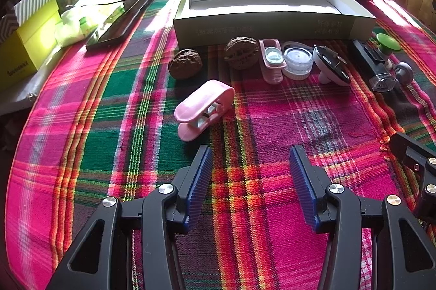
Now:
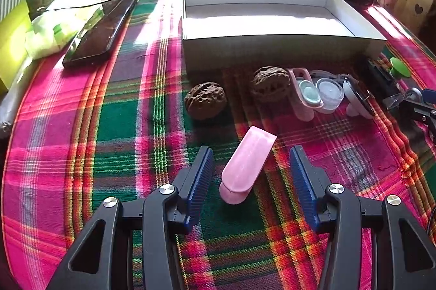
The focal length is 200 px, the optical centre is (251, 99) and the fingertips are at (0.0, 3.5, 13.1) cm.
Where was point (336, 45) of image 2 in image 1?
[318, 23]
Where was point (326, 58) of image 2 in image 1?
[309, 36]
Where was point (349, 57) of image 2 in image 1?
[336, 36]
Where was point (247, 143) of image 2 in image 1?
[203, 89]
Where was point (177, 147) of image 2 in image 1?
[158, 99]
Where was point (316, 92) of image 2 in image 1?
[281, 56]
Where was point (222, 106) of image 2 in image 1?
[196, 67]
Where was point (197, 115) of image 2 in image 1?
[176, 75]
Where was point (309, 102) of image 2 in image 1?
[271, 63]
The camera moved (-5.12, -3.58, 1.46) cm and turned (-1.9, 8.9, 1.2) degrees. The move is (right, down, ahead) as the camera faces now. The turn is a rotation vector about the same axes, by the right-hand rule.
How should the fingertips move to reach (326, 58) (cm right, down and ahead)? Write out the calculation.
In image 1: (309, 36)
Lens distortion: small
With the camera's turn undone = (309, 36) rotated by (1.9, -8.9, -1.2) degrees = (276, 30)
Parallax in x = 276 - 326 = -50 px
Pixels from centre = 276 - 251 = 25 px
Depth = (focal length * move right - pixels from centre * move ahead) / parallax = (200 * (-5.12) - 25 * 1.46) / (-50) = (-1024 - 36.5) / (-50) = -1060.5 / (-50) = 21.2 cm
Right of the camera: about 8.5 cm
Down from the camera: about -4.7 cm
From the fingertips = (right, down, depth) - fingertips = (8.5, -4.7, 21.2) - (0.0, 3.5, 13.1) = (8.5, -8.2, 8.1) cm
Would closing now pinch that exact spot? no
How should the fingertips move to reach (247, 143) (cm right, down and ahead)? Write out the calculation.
In image 1: (203, 89)
Lens distortion: small
With the camera's turn undone = (203, 89) rotated by (1.9, -8.9, -1.2) degrees = (168, 83)
Parallax in x = 168 - 247 = -79 px
Pixels from centre = 168 - 251 = -83 px
Depth = (focal length * move right - pixels from centre * move ahead) / parallax = (200 * (-5.12) - (-83) * 1.46) / (-79) = (-1024 - (-121.18)) / (-79) = -902.82 / (-79) = 11.4 cm
Right of the camera = (x - centre x) * depth / focal length = (247 - 251) * 11.4 / 200 = -0.2 cm
Down from the camera = (y - centre y) * depth / focal length = (143 - 99) * 11.4 / 200 = 2.5 cm
From the fingertips = (right, down, depth) - fingertips = (-0.2, 2.5, 11.4) - (0.0, 3.5, 13.1) = (-0.2, -1.0, -1.7) cm
Would closing now pinch that exact spot? maybe
